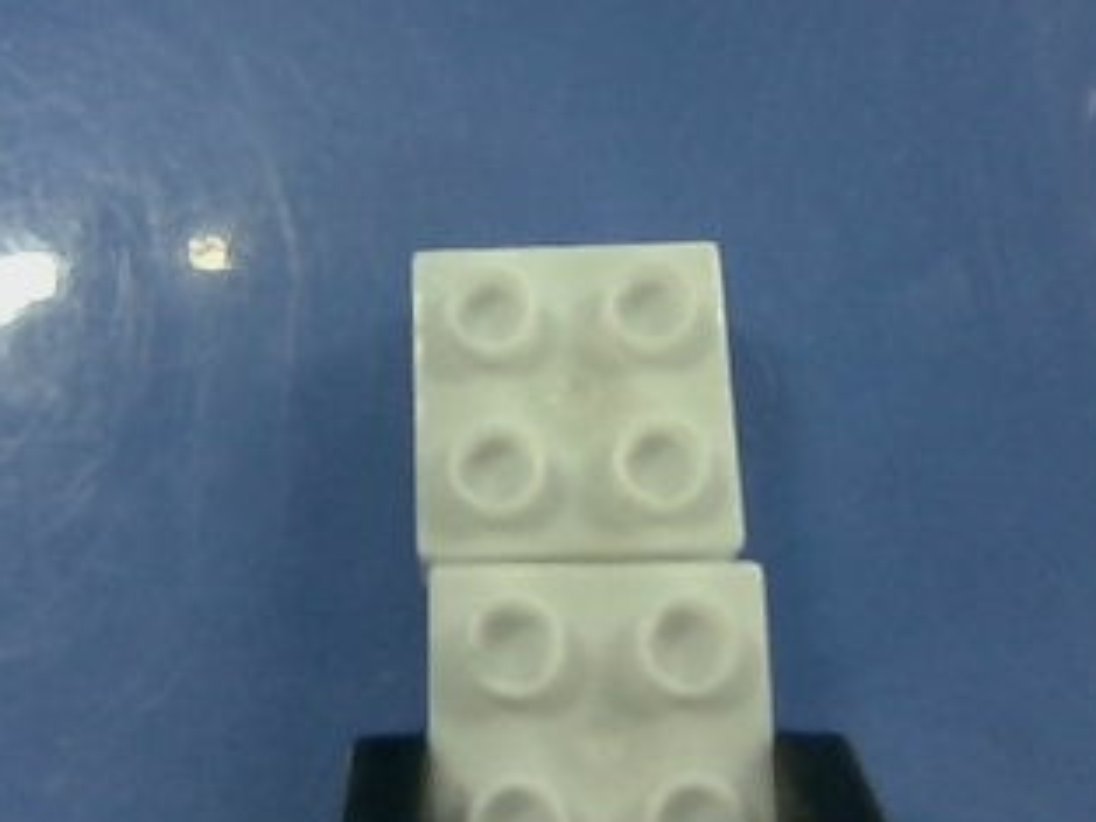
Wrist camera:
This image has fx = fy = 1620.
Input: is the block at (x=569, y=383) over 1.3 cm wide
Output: Yes.
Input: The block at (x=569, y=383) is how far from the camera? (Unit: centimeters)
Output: Roughly 16 cm from the viewpoint.
